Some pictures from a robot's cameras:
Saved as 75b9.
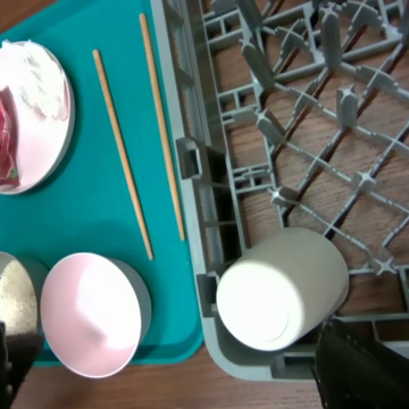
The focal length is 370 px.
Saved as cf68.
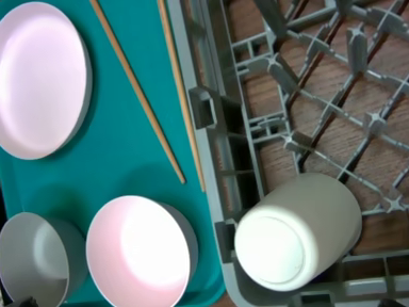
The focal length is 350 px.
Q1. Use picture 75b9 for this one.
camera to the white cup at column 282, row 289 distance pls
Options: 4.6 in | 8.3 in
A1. 8.3 in

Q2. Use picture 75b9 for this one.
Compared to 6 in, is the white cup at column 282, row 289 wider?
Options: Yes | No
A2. No

